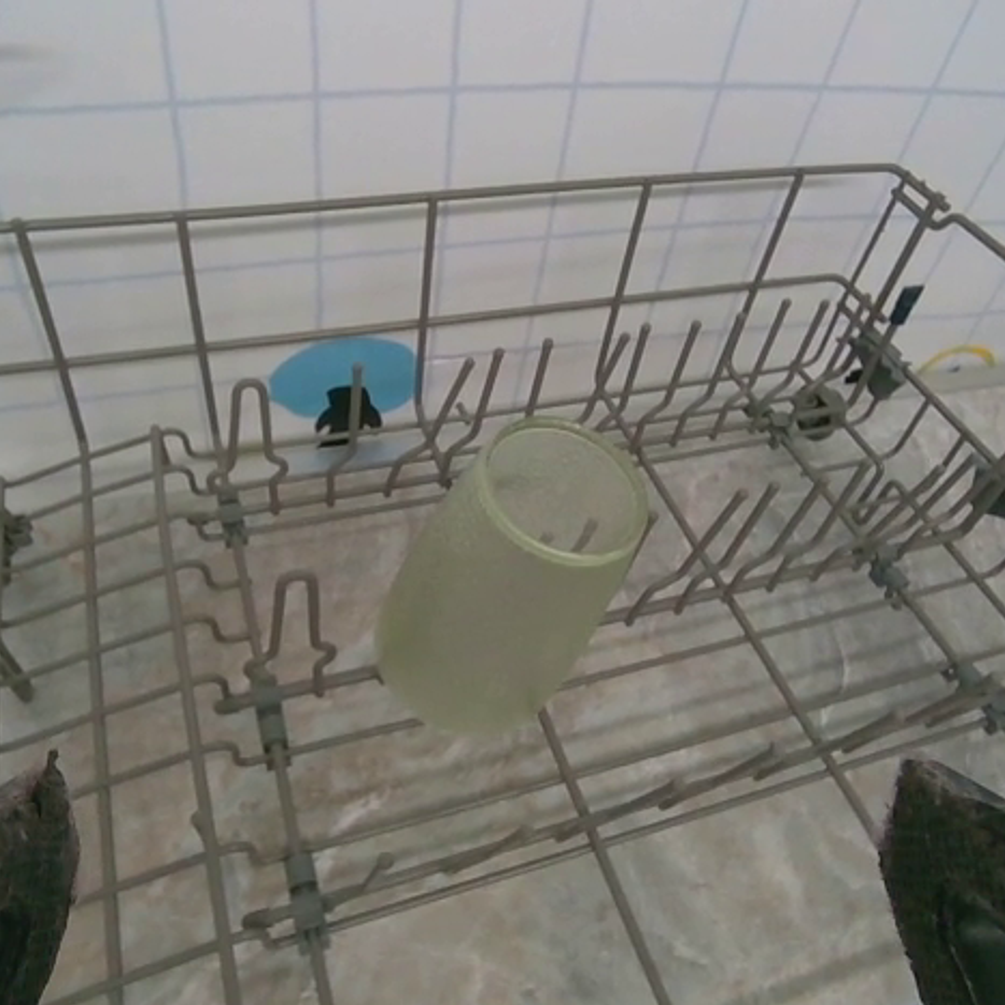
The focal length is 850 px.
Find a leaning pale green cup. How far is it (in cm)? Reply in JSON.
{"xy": [513, 569], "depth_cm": 25.8}
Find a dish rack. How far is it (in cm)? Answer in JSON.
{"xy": [429, 218], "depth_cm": 40.3}
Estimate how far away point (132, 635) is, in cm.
39.1
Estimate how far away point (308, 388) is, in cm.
49.4
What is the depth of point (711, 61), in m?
0.415
